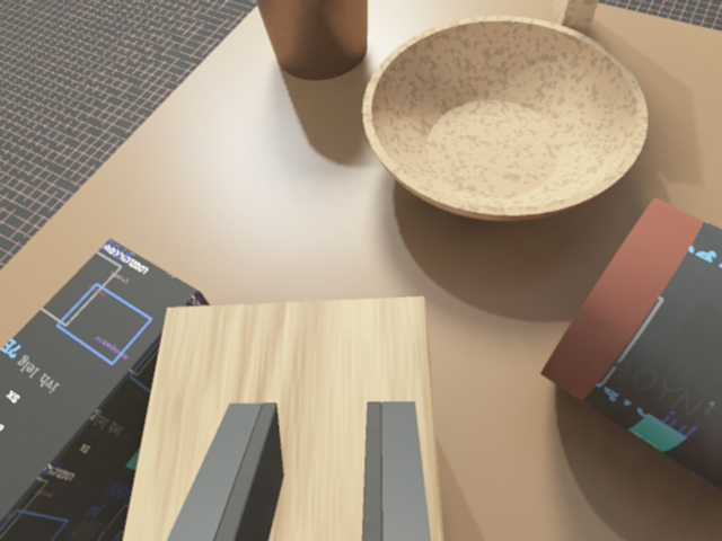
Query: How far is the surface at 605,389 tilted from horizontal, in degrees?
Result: approximately 78°
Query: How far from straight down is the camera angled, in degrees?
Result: approximately 31°
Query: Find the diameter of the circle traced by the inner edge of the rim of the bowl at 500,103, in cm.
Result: approximately 11.1 centimeters
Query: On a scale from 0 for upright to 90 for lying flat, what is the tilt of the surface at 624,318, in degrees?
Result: approximately 50°
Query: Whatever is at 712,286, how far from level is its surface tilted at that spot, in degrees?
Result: approximately 8°
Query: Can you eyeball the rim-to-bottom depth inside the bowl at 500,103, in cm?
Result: approximately 2.7 centimeters
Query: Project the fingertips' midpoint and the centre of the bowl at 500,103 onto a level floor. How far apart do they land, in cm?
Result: approximately 17.0 centimeters
